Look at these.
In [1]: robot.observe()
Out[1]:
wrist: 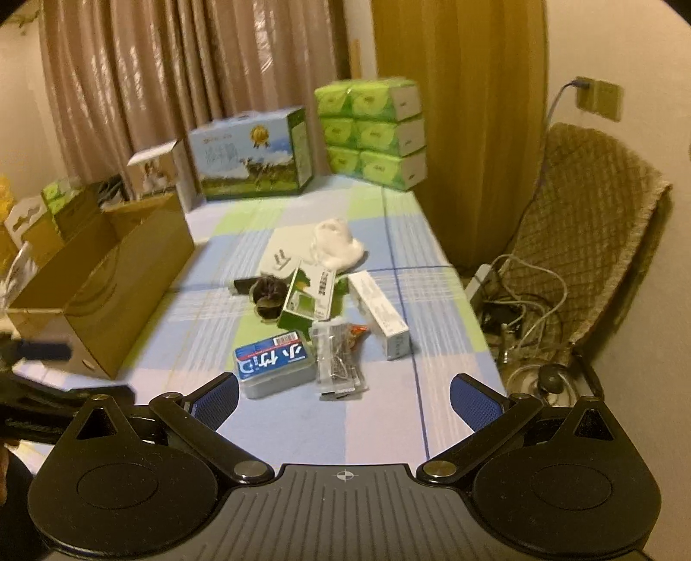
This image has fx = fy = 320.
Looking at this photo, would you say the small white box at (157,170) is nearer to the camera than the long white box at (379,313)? No
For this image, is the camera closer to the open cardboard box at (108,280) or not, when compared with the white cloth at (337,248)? Yes
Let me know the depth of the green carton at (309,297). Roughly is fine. 40 centimeters
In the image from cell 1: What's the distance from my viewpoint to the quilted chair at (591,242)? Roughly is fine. 57 centimeters
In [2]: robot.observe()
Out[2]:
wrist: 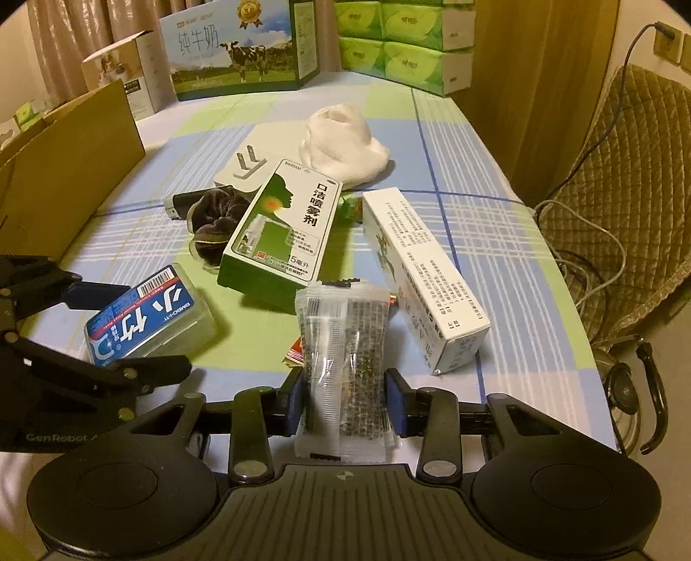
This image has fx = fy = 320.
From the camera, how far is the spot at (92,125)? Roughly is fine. 25 centimeters
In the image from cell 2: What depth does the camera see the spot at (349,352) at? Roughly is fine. 13 centimeters
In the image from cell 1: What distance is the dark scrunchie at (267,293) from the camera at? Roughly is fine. 44 centimeters
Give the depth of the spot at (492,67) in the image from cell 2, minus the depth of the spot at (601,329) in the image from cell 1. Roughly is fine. -13 centimeters
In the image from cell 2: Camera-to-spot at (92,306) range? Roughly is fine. 16 centimeters
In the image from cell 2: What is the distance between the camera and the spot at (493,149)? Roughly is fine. 68 centimeters
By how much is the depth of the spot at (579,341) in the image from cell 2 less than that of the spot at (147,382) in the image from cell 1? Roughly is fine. 18 centimeters
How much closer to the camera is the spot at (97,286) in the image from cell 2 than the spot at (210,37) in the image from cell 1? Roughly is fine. 94 centimeters
